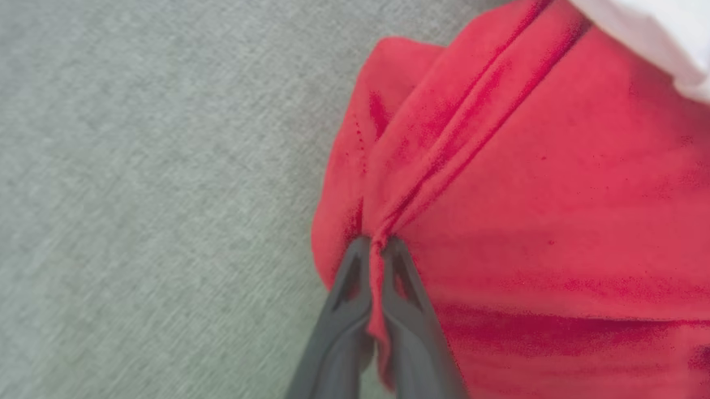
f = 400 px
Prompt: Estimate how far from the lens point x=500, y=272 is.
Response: Maybe 103 mm.

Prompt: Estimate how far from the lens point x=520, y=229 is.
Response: Maybe 100 mm.

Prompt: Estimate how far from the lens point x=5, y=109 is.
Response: Maybe 146 mm.

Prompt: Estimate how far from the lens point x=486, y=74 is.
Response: Maybe 103 mm.

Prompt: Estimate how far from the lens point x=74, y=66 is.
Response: Maybe 145 mm.

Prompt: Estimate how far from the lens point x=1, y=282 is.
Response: Maybe 132 mm.

